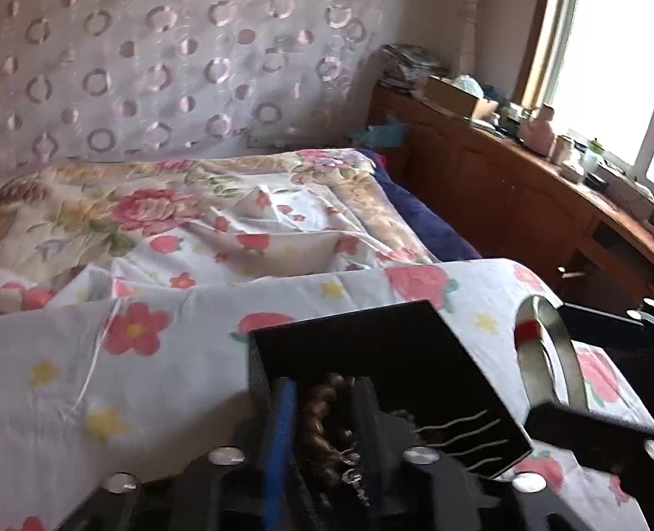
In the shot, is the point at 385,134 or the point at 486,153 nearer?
the point at 486,153

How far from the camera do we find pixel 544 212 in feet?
3.918

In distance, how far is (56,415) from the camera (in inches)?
6.66

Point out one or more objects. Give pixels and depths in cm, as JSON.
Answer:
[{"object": "beads", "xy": [316, 426], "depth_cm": 18.4}, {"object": "cluttered wooden desk", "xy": [556, 167], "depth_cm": 127.1}]

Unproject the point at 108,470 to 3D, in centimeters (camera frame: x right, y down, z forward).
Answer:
(-13.0, 11.7, 15.4)

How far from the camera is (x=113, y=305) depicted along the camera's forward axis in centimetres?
25.7

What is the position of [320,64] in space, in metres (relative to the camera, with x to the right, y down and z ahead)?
(-0.036, -1.135, 1.770)

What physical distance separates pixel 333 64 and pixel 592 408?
6.625 feet

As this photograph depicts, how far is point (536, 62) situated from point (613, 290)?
1.235m

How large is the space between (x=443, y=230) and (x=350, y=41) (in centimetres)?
137.7

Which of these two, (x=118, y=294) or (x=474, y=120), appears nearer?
(x=118, y=294)

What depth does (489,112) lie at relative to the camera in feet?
5.051

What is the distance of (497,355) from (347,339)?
6.30 inches

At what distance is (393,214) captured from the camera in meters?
1.066

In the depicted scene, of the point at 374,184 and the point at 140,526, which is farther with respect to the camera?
the point at 374,184

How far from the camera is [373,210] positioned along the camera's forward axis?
1.049 metres

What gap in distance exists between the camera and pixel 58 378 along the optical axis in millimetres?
192

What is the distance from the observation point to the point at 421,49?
1.922 m
